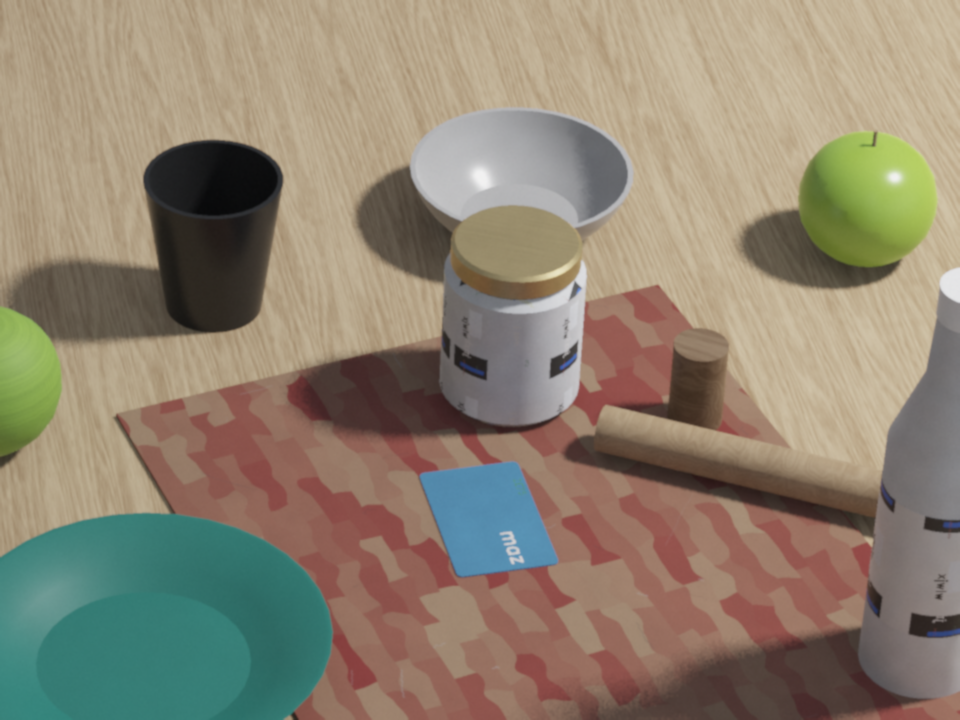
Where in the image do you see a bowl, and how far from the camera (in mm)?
(522, 167), 2215 mm

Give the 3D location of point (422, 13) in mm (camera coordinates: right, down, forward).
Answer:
(-36, -217, 2366)

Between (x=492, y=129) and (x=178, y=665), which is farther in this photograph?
(x=492, y=129)

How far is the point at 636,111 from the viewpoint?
2.29m

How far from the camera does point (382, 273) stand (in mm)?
2143

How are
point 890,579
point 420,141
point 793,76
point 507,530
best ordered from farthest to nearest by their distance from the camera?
point 793,76, point 420,141, point 507,530, point 890,579

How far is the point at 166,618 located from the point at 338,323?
0.893 ft

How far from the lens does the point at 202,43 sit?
232.8 cm

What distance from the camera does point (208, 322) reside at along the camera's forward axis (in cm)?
208.6

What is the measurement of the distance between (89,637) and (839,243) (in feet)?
1.69

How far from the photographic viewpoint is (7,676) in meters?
1.84

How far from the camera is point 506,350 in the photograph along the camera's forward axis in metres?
1.99

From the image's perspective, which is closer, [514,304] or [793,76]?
[514,304]

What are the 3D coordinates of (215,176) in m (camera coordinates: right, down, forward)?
(-0.147, -0.102, 2.100)

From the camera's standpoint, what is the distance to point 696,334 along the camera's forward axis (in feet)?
6.63

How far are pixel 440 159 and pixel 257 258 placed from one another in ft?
0.57

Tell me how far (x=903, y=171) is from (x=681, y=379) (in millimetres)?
208

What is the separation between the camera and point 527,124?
221.5cm

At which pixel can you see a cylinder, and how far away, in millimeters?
[698,378], 2008 millimeters
